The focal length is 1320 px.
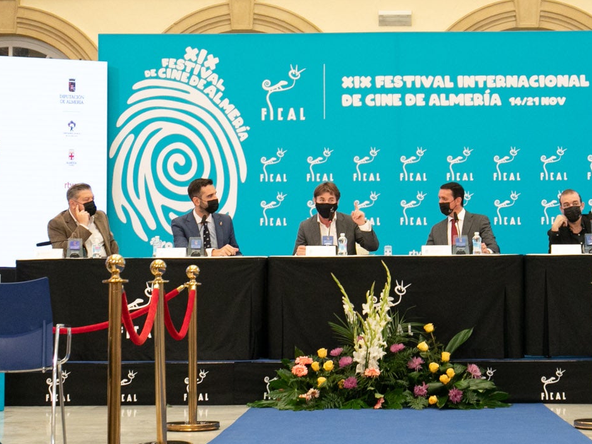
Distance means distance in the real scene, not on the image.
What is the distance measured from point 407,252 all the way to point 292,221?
1.01 m

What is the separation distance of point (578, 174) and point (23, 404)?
4.86 metres

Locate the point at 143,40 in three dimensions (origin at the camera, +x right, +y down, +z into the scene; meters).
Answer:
(-1.29, -1.54, 11.21)

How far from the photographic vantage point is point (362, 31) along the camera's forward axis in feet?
37.2

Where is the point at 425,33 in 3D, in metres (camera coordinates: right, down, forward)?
(1.08, -1.57, 10.91)

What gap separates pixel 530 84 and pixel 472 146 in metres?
0.70

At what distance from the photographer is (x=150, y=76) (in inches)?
440

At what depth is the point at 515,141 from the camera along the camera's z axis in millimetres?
10838

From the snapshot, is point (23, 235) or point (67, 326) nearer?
point (67, 326)

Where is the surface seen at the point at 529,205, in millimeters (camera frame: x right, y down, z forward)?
(1922, -135, 10811)

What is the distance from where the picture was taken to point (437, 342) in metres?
7.94

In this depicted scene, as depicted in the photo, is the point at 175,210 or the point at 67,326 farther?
the point at 175,210

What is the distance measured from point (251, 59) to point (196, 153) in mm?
912

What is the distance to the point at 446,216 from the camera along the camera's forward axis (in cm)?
1037

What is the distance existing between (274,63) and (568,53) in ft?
7.99

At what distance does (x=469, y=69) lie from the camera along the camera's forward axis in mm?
10883

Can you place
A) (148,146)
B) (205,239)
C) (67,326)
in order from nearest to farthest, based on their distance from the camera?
(67,326) < (205,239) < (148,146)

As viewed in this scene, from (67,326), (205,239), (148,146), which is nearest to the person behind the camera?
(67,326)

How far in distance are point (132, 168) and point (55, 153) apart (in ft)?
2.22

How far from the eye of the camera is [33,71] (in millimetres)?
10799

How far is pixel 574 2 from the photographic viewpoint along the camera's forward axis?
11.3 metres

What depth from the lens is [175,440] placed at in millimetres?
6531

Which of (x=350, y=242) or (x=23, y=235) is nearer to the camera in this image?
(x=350, y=242)
